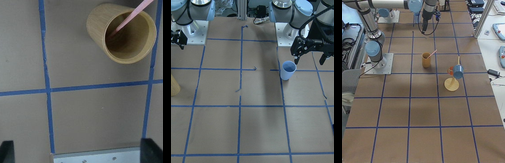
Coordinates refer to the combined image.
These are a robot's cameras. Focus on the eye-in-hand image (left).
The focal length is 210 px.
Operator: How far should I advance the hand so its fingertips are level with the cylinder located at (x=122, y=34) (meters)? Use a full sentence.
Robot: Looking down the gripper's axis, the fingertips are behind the cylinder located at (x=122, y=34) by 0.259 m.
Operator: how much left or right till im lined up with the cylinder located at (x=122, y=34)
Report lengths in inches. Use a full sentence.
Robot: The left/right displacement of the cylinder located at (x=122, y=34) relative to the tool tip is 4.3 in to the right.
